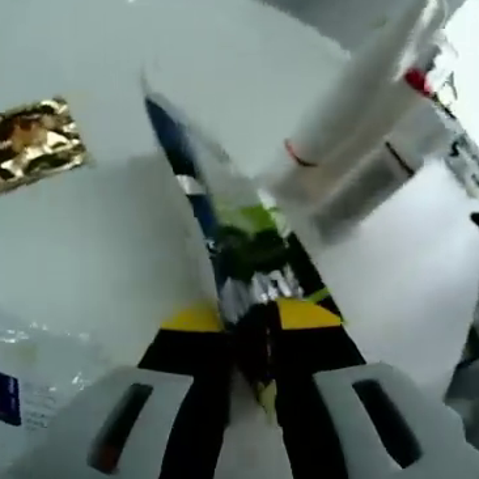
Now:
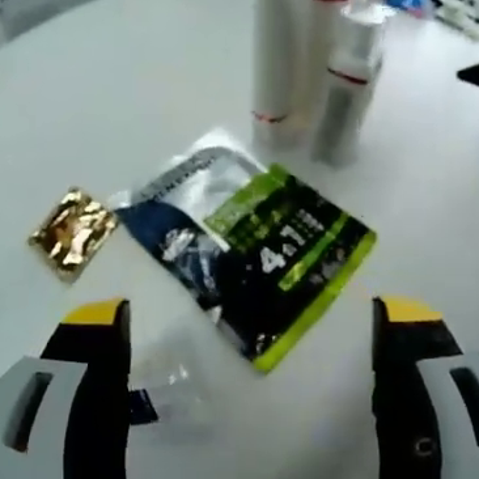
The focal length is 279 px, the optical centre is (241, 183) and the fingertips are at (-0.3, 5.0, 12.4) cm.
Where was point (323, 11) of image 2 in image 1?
[407, 96]
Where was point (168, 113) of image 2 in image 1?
[195, 98]
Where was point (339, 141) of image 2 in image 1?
[353, 215]
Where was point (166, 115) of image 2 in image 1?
[193, 99]
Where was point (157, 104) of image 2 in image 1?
[189, 84]
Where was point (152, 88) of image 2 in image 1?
[191, 69]
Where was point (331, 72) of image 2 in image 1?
[388, 149]
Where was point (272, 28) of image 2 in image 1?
[355, 87]
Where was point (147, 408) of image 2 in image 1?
[12, 404]
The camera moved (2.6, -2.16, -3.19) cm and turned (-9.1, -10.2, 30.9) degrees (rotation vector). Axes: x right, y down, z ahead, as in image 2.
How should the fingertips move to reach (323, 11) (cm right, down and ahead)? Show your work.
Same point in image 1: (407, 96)
Lens distortion: significant, but it mostly cancels in the depth
Corrected for the turn = (407, 96) rotated by (9.1, 10.2, -30.9) degrees = (400, -75)
Disparity in y = -75 − 11 = -86 px
Pixels from centre = -75 − 183 = -258 px
Depth = (focal length × move down − pixels from centre × move ahead) / disparity = (279 × (-2.16) − (-258) × (-3.19)) / (-86) = (-602.64 − 823.02) / (-86) = -1425.66 / (-86) = 16.6 cm
Right of the camera ≈ 5.9 cm
Down from the camera ≈ -12.4 cm
Offset = (right, down, depth) − fingertips = (5.9, -12.4, 16.6) − (-0.3, 5.0, 12.4) = (6.2, -17.4, 4.2) cm
Between the fingers? no
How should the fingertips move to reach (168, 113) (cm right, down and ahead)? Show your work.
Same point in image 1: (195, 98)
Lens distortion: small
Corrected for the turn = (195, 98) rotated by (9.1, 10.2, -30.9) degrees = (192, 76)
Disparity in y = 76 − 113 = -37 px
Pixels from centre = 76 − 183 = -107 px
Depth = (focal length × move down − pixels from centre × move ahead) / disparity = (279 × (-2.16) − (-107) × (-3.19)) / (-37) = (-602.64 − 341.33) / (-37) = -943.97 / (-37) = 25.5 cm
Right of the camera ≈ -7.1 cm
Down from the camera ≈ -6.8 cm
Offset = (right, down, depth) − fingertips = (-7.1, -6.8, 25.5) − (-0.3, 5.0, 12.4) = (-6.8, -11.8, 13.1) cm
Between the fingers? no
